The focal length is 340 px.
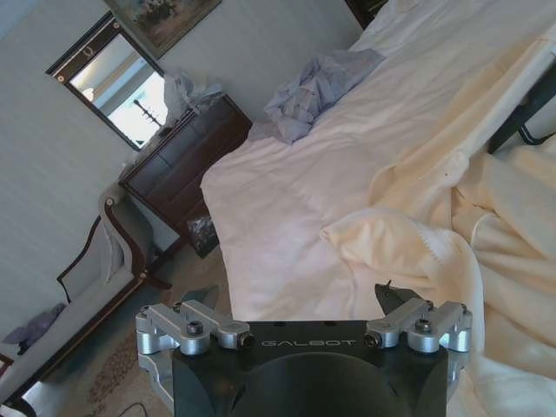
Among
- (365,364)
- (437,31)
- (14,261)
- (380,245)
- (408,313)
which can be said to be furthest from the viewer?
(14,261)

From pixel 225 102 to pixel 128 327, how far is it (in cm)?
196.9

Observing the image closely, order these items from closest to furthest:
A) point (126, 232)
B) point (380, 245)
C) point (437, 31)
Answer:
point (380, 245)
point (437, 31)
point (126, 232)

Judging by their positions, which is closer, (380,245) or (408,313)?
(408,313)

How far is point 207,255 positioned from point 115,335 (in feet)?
3.428

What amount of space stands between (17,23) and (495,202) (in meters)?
3.542

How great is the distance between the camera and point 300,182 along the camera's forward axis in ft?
2.270

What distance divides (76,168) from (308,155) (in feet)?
9.454

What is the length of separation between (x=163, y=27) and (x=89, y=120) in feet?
3.345

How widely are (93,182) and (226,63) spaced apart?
1.602 m

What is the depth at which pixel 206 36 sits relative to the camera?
3019 millimetres

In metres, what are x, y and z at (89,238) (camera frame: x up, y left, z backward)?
(-0.231, 1.747, -3.160)

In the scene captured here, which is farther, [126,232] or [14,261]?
[14,261]

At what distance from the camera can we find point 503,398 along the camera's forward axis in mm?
179

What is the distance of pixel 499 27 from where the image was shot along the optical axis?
23.51 inches

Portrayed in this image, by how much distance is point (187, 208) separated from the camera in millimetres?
2897

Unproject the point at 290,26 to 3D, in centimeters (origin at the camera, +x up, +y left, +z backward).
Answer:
(174.3, -10.8, -318.2)

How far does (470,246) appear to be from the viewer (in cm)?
28.4

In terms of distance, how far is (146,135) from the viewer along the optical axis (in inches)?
119.47

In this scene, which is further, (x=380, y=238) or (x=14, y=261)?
(x=14, y=261)

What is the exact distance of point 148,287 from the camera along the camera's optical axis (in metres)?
3.124

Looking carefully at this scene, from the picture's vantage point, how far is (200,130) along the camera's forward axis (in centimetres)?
277.1

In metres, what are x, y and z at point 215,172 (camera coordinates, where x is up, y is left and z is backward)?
(0.165, 0.258, -1.387)
